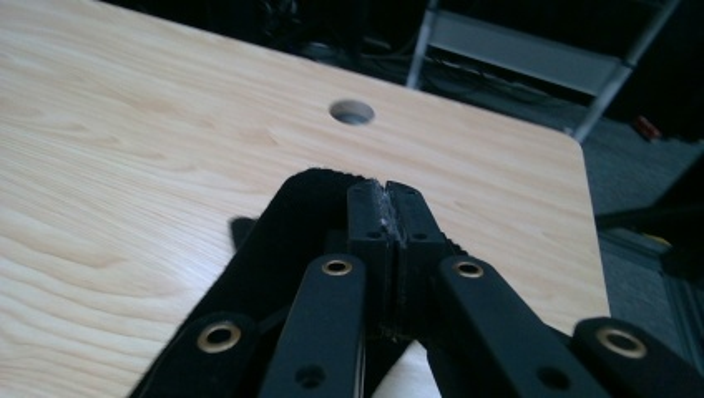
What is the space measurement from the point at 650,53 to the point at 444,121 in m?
1.717

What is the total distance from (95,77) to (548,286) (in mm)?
485

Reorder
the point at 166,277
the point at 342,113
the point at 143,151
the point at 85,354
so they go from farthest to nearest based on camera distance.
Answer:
the point at 342,113, the point at 143,151, the point at 166,277, the point at 85,354

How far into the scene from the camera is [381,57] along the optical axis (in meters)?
1.894

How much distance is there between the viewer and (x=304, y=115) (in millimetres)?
383

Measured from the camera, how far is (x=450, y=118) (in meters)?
0.409

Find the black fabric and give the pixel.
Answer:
[286, 226]

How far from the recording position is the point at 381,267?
81mm

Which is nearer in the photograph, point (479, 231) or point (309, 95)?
point (479, 231)

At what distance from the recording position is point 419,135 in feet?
1.245

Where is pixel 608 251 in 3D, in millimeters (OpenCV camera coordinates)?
(890, 182, 1240)

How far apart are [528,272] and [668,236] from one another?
138.5 cm

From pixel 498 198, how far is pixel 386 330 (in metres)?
0.271

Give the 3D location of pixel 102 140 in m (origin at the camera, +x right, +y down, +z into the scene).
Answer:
(-0.223, -0.052, 0.321)

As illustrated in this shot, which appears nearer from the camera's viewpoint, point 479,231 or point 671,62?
point 479,231

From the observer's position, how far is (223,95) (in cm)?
39.3

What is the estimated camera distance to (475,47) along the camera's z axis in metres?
1.463

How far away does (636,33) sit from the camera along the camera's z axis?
4.084ft
